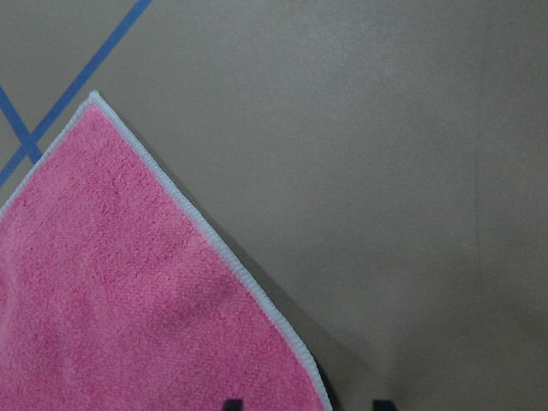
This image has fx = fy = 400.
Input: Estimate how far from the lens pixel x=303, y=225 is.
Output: 19 cm
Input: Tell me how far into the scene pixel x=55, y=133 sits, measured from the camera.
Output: 27 cm
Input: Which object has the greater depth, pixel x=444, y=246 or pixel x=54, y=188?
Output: pixel x=54, y=188
